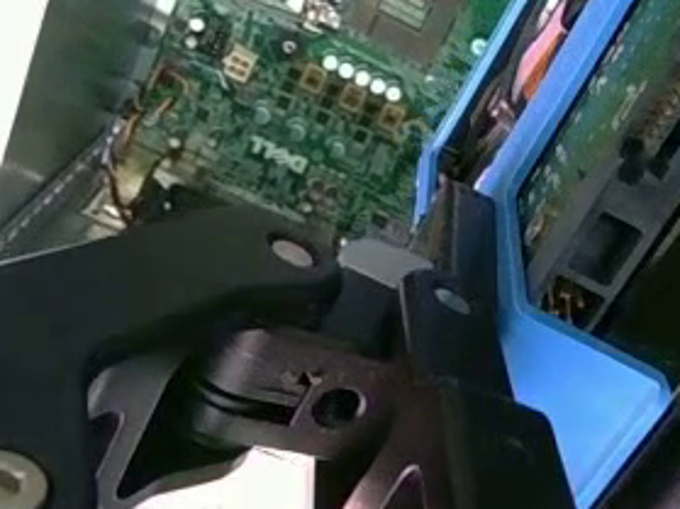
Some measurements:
Q: Need the farther of point 340,329 and point 503,208 from the camera. Tell me briefly.
A: Point 503,208.
Q: point 184,410 further than 21 centimeters from cam
A: No
Q: what depth is point 235,130 at
Tell me briefly.
A: Somewhere near 44.3 centimeters.
Q: Depth to point 352,347, please. Tell me briefly.
A: I'd estimate 11.0 centimeters.
Q: distance from camera to point 45,32? Tell me briefly.
A: The camera is 29.5 centimeters from point 45,32.
